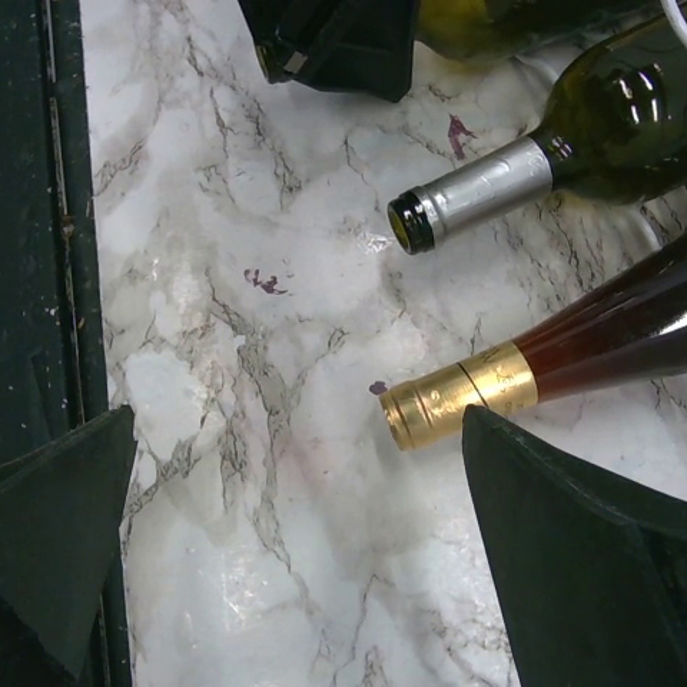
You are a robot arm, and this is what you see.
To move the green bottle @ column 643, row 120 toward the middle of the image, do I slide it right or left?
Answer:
left
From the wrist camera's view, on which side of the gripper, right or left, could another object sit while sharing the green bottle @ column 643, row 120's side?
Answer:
right
